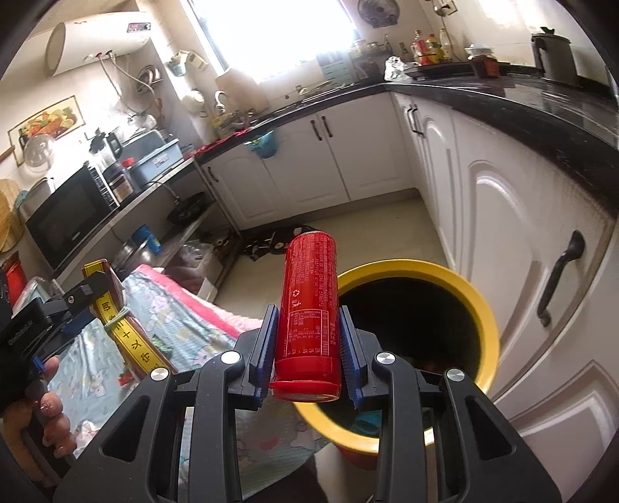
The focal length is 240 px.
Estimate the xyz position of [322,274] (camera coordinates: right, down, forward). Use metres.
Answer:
(0.007, 0.010, 0.116)

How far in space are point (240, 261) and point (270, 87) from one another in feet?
4.49

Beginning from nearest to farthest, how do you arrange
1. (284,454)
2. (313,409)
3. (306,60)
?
(313,409) < (284,454) < (306,60)

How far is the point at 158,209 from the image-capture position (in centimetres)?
147.1

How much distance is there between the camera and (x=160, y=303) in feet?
1.46

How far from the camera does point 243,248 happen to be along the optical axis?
5.534 ft

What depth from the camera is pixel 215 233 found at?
5.410 feet

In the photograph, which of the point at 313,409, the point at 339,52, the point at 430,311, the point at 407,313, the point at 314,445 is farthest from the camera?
the point at 339,52

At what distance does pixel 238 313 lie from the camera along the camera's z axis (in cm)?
121.9

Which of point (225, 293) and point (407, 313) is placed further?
point (225, 293)

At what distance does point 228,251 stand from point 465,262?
1.42 m

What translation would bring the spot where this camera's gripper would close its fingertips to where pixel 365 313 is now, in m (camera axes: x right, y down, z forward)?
(0.095, 0.063, 0.253)

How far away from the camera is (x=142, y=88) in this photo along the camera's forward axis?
3.700 feet

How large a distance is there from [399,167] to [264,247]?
1.00 m

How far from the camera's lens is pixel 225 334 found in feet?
1.01

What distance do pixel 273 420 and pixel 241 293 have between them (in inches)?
45.39

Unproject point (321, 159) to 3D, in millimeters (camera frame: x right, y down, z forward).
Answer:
(80, -546, 1292)

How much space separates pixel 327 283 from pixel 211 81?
7.074 ft

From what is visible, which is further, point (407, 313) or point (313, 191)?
point (313, 191)

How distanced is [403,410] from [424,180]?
3.608ft

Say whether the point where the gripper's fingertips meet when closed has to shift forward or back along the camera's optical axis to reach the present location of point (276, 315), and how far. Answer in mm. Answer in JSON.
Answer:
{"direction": "back", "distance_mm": 20}

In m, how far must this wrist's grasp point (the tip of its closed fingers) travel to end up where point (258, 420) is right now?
0.19

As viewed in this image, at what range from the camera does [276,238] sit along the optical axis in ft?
5.27

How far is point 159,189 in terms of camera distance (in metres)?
1.49

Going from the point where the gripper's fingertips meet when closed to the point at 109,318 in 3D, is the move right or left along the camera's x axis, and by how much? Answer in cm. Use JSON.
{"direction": "left", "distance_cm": 15.5}

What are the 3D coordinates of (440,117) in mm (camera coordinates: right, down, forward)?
(313, -325, 429)
